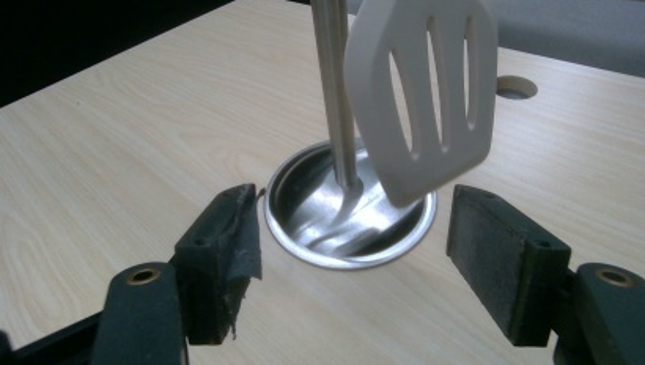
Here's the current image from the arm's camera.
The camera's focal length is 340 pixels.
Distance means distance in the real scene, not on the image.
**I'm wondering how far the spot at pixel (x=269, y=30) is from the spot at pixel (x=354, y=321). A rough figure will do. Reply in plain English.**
Roughly 0.49 meters in a straight line.

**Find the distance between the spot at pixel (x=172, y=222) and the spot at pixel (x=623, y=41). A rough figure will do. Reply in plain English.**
I'd say 2.13 meters.

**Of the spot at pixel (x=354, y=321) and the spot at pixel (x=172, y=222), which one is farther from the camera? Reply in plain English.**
the spot at pixel (x=172, y=222)

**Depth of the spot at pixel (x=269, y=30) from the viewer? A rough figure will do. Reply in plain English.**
0.57 meters.

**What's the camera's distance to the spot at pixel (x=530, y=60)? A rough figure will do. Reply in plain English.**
Depth: 0.42 meters.

